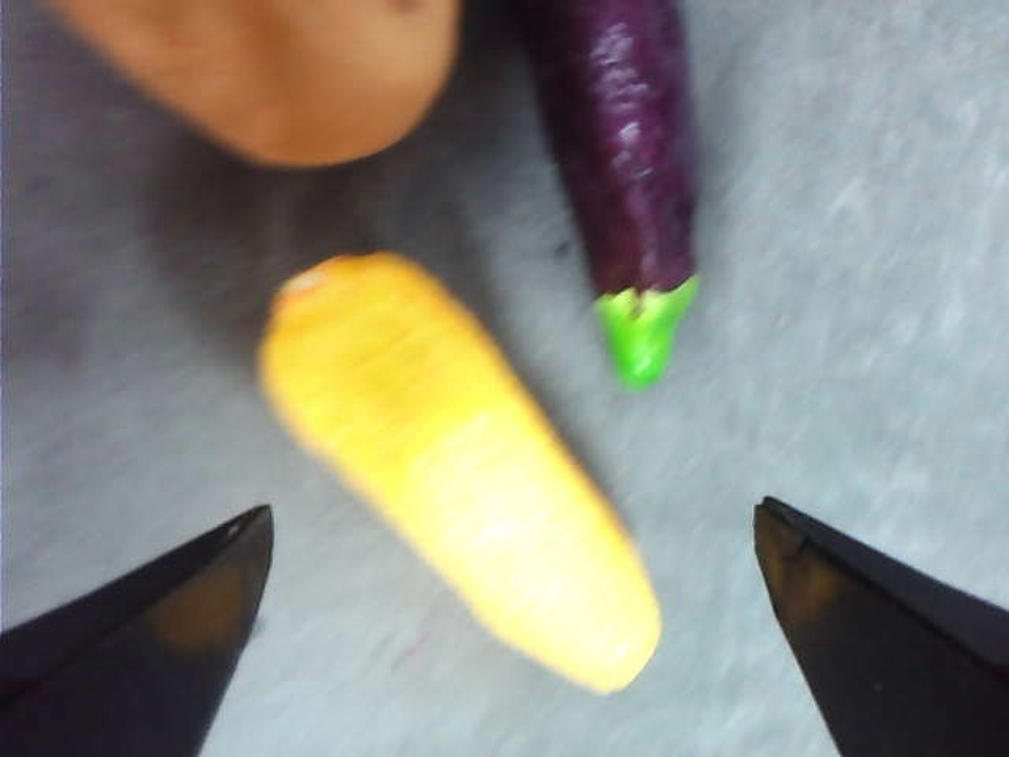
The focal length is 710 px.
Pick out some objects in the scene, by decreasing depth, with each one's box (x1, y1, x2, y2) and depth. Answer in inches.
purple toy eggplant: [517, 0, 697, 388], 6.3 in
yellow toy vegetable: [260, 252, 661, 692], 5.7 in
orange-brown toy vegetable: [50, 0, 460, 167], 4.8 in

